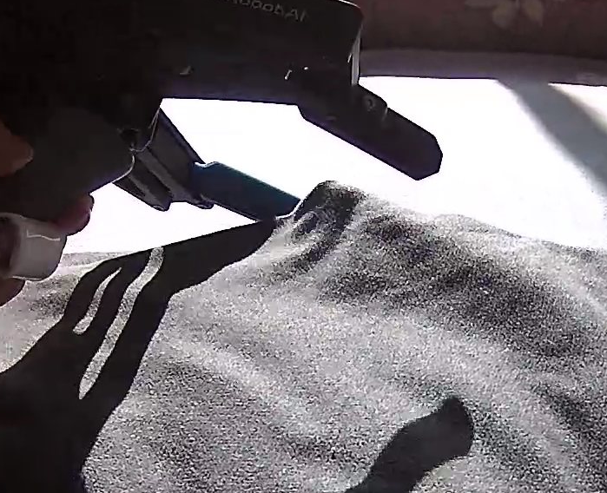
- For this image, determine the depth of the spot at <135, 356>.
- 19.9 cm
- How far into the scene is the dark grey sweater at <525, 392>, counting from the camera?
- 16.1 cm
